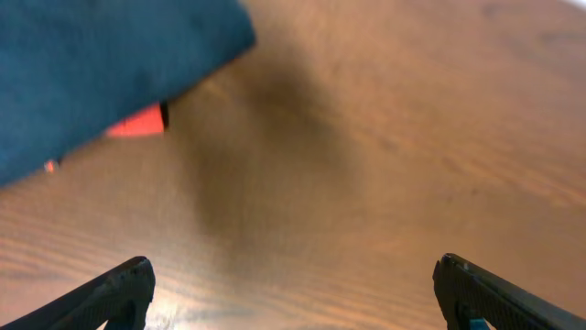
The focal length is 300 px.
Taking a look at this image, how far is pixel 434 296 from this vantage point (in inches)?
11.75

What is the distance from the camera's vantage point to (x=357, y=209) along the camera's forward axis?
29.7cm

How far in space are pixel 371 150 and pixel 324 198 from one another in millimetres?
75

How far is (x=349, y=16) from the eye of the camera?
13.66 inches

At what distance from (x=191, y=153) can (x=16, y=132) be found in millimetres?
120

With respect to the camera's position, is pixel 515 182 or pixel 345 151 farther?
pixel 515 182

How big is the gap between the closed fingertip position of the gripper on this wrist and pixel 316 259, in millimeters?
189

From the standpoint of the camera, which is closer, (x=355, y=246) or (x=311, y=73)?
(x=355, y=246)

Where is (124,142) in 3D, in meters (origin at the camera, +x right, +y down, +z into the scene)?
(-0.147, -0.020, 0.254)

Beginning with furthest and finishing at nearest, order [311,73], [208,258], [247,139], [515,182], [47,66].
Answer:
[515,182]
[311,73]
[247,139]
[208,258]
[47,66]

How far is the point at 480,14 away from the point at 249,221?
1.371 feet

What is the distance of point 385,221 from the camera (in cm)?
30.2

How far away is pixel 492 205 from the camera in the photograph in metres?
0.34

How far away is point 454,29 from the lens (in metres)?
0.39

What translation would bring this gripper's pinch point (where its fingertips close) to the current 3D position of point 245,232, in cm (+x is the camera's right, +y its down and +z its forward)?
(-4.3, 2.6, 16.9)

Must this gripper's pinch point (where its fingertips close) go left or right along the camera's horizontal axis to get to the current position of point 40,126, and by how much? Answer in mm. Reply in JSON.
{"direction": "left", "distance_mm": 149}

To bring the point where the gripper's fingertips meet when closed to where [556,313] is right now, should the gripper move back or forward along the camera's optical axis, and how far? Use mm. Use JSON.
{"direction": "back", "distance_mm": 34}

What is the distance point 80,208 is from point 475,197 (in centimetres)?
39.2

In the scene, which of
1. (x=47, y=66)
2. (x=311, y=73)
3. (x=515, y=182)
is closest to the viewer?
(x=47, y=66)

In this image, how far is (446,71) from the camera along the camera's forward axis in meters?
0.37

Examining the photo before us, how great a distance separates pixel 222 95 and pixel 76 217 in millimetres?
159

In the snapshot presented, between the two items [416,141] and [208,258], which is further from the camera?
[416,141]

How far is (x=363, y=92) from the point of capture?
1.083 feet

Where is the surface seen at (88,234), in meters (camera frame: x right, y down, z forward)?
(-0.163, 0.054, 0.233)

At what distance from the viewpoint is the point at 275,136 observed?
0.957 feet

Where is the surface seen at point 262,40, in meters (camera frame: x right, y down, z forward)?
(-0.034, -0.131, 0.311)

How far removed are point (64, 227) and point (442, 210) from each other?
0.35 meters
